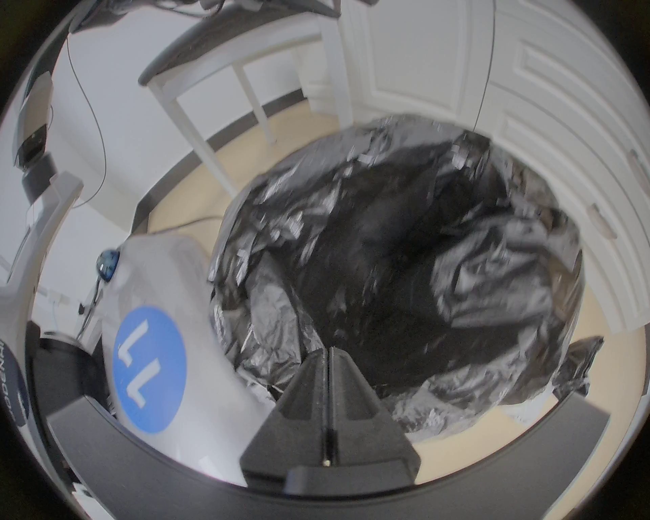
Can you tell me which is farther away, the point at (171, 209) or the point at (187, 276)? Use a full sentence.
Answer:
Ranking the point at (171, 209) and the point at (187, 276) by depth, the farther comes out as the point at (171, 209).
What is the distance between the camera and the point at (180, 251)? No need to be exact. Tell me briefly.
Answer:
The point at (180, 251) sits 154 millimeters from the camera.
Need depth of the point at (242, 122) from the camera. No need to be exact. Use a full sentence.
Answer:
Relative to the camera, the point at (242, 122) sits at a depth of 752 millimeters.
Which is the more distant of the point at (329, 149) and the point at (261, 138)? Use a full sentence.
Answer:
Comparing the point at (329, 149) with the point at (261, 138), the object at greater depth is the point at (261, 138).
